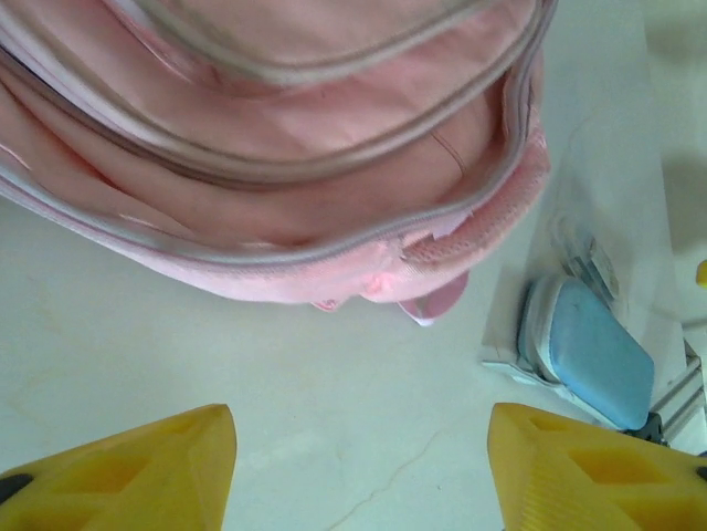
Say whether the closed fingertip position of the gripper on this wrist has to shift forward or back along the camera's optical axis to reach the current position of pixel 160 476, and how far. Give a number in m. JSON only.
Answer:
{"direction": "back", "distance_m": 0.030}

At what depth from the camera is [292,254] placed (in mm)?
138

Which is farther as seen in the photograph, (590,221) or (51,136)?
(590,221)

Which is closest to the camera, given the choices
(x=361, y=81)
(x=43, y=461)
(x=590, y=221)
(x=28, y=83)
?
(x=43, y=461)

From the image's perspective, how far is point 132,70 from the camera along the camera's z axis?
11.8 centimetres

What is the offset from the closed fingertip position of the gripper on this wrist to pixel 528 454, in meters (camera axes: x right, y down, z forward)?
(0.028, -0.002, -0.020)

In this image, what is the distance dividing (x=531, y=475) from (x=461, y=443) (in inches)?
8.69

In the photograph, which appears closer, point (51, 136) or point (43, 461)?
point (43, 461)

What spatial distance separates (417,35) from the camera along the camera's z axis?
158 millimetres

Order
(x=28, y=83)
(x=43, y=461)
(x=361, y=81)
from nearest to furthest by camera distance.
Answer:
(x=43, y=461), (x=28, y=83), (x=361, y=81)

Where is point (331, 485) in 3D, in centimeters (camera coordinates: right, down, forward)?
(-1.1, 10.8, 21.2)

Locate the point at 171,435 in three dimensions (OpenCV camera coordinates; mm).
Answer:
(-33, 30, 77)

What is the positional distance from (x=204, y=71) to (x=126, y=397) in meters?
0.117

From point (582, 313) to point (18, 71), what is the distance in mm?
331

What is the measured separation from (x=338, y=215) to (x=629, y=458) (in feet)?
0.360

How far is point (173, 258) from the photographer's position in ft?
0.402

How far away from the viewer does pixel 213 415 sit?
0.085 meters

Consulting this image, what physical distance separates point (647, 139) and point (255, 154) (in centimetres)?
59.6

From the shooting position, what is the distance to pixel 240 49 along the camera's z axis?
0.122m

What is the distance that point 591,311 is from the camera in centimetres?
31.7

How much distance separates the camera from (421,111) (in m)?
0.169

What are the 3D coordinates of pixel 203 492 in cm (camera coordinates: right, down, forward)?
(-2.7, 4.1, 7.8)

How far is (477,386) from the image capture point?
29.1 cm

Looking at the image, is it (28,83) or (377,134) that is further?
(377,134)

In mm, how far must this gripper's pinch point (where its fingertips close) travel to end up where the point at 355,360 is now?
134

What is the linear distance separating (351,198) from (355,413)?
12.0 cm

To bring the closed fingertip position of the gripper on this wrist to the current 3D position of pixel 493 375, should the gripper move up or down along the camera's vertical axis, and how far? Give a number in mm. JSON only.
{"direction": "down", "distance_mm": 42}
